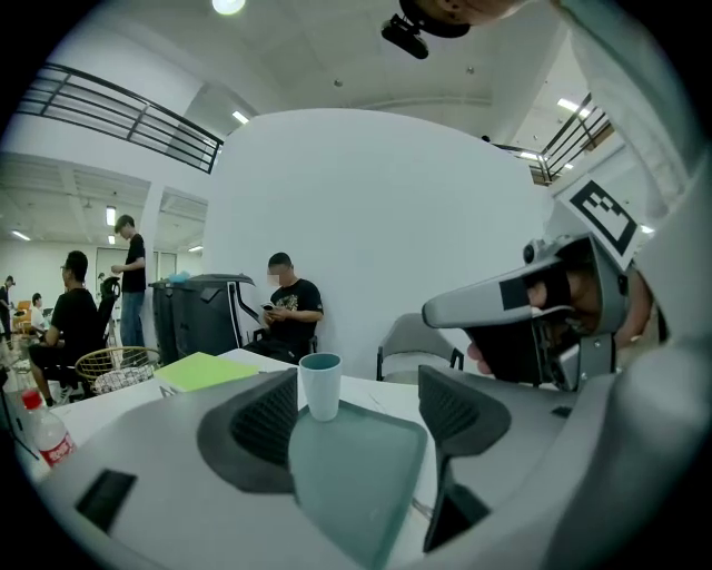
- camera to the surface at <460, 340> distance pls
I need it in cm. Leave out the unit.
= 105.8
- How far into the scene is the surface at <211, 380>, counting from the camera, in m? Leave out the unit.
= 0.283
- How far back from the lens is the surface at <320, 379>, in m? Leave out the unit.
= 0.257
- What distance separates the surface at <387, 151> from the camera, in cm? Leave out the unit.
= 119.2
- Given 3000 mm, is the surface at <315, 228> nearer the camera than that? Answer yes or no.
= yes
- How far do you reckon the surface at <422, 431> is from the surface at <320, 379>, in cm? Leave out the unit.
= 20.9
